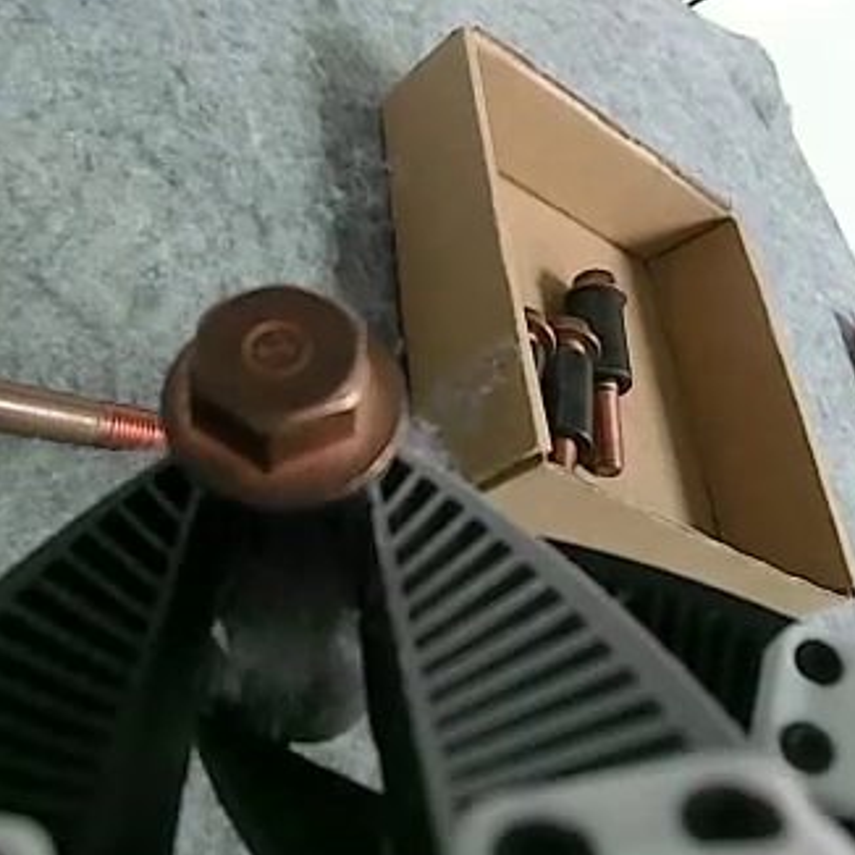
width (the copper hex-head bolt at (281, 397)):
2 centimeters
